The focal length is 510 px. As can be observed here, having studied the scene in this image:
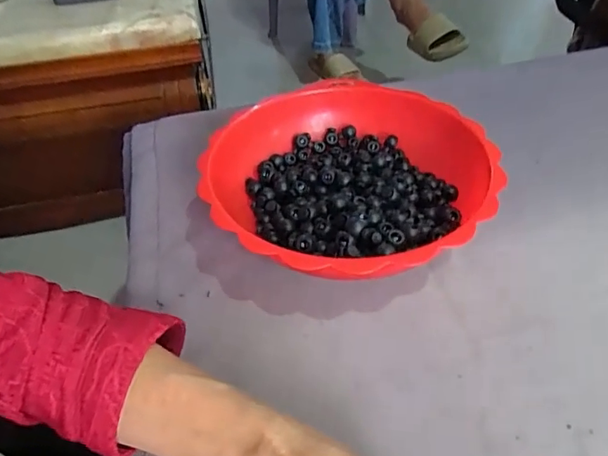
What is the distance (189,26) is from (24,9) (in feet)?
1.332

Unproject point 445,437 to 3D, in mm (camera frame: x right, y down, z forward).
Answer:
(90, 133, 330)

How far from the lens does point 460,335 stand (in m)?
0.372

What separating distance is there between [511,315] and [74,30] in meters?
1.008

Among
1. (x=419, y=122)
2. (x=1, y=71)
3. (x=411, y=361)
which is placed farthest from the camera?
(x=1, y=71)

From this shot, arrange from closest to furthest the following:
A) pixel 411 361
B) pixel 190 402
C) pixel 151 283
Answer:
pixel 190 402 < pixel 411 361 < pixel 151 283

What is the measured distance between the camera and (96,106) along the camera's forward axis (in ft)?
3.597

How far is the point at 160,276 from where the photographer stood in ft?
1.415

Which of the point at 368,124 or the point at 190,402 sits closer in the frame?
the point at 190,402

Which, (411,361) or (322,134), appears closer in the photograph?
(411,361)

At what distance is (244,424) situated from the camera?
27.2 centimetres

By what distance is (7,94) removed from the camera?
1.071m

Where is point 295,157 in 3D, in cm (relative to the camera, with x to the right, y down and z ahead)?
(-0.8, -7.1, 50.6)

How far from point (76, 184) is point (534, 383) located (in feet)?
3.650

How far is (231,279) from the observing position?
1.397ft

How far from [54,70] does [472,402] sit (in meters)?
1.039

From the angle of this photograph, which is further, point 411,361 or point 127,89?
point 127,89

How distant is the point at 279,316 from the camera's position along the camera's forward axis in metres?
0.396

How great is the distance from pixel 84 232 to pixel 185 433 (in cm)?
105.9

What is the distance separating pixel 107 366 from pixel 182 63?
2.844 feet

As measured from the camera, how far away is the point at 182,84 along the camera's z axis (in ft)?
3.604

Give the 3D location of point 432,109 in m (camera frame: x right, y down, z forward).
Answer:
(0.123, -0.114, 0.479)

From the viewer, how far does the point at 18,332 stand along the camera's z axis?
306 millimetres
